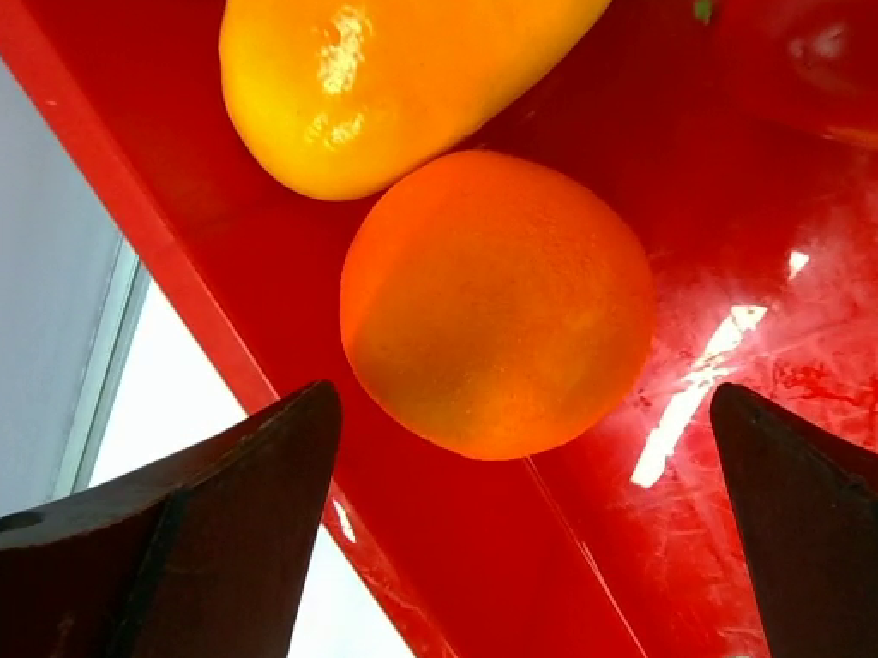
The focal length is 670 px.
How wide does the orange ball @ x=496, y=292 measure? 0.071 meters
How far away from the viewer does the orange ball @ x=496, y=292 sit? 0.135 meters
